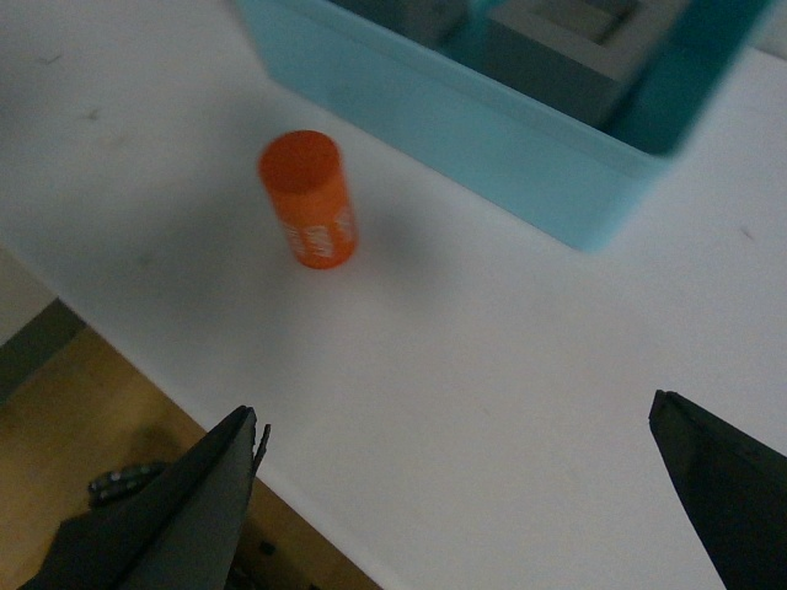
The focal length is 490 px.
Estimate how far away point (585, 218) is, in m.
0.287
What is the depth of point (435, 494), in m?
0.265
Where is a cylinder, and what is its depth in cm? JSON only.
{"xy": [310, 200], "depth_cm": 25.7}
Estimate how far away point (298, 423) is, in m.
0.284
